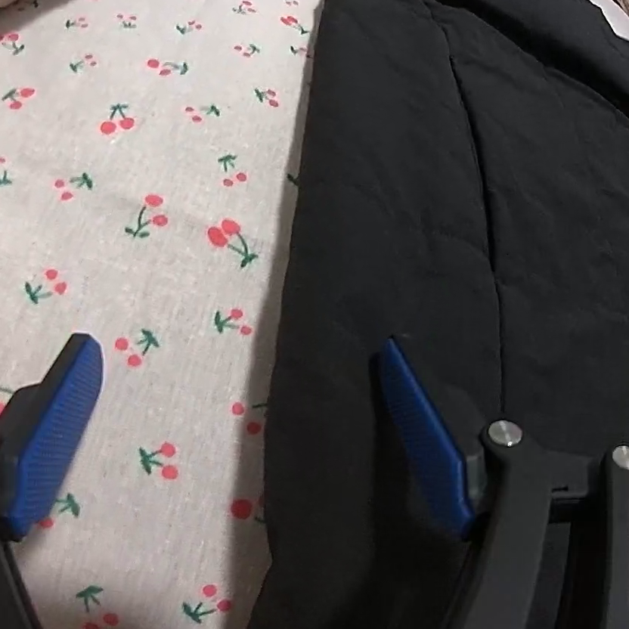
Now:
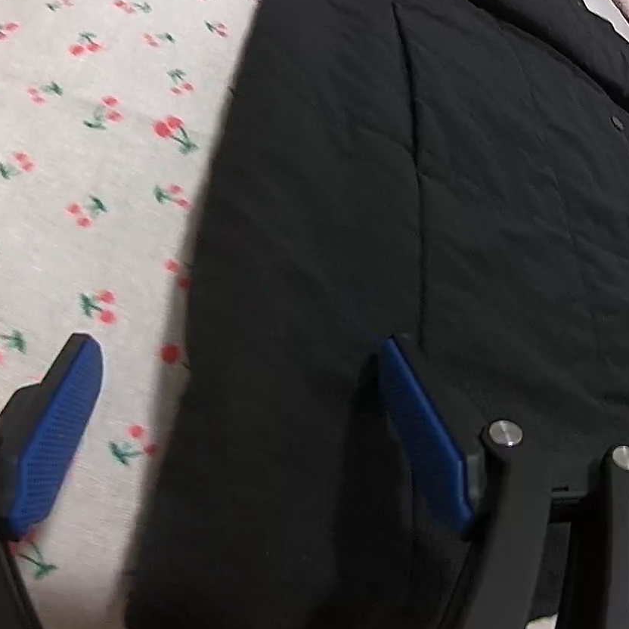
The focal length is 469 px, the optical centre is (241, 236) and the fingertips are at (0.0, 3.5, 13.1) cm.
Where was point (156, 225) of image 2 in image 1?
[218, 360]
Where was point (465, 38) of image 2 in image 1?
[521, 95]
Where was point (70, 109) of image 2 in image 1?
[104, 208]
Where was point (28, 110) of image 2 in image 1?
[54, 209]
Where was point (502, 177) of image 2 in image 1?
[568, 266]
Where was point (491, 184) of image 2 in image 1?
[560, 278]
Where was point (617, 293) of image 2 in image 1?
out of view
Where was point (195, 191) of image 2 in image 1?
[259, 314]
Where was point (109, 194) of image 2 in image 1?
[161, 324]
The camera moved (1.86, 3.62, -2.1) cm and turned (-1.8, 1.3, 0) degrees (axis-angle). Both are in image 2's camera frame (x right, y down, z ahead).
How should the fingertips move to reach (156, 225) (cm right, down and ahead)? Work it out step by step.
Match in image 1: (218, 360)
Lens distortion: small
Corrected for the turn = (218, 360) rotated by (1.8, -1.3, 0) degrees = (208, 345)
Disparity in y = 345 - 225 = 120 px
Pixels from centre = 345 - 236 = 109 px
Depth = (focal length × move down - pixels from centre × move ahead) / disparity = (469 × 3.62 - 109 × (-2.1)) / 120 = (1697.78 - (-228.9)) / 120 = 1926.68 / 120 = 16.1 cm
Right of the camera = (x - centre x) × depth / focal length = (156 - 241) × 16.1 / 469 = -2.9 cm
Down from the camera = (y - centre y) × depth / focal length = (225 - 236) × 16.1 / 469 = -0.4 cm
From the fingertips = (right, down, depth) - fingertips = (-2.9, -0.4, 16.1) - (0.0, 3.5, 13.1) = (-2.9, -3.9, 3.0) cm
Between the fingers? no
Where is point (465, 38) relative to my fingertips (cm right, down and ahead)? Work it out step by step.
Match in image 1: (521, 95)
Lens distortion: too large to triangulate
Depth by eye ≈ 25.6 cm
Right of the camera ≈ 14.3 cm
Down from the camera ≈ -12.7 cm
From the fingertips = (right, down, depth) - fingertips = (14.3, -12.7, 25.6) - (0.0, 3.5, 13.1) = (14.3, -16.2, 12.5) cm
Between the fingers? no
